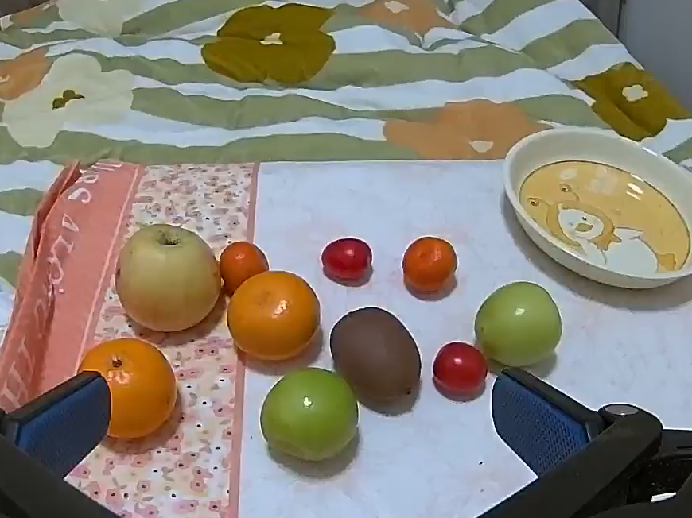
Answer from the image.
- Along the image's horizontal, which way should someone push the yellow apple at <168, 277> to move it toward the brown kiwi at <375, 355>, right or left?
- Right.
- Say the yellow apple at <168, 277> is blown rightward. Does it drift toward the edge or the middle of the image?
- The middle.
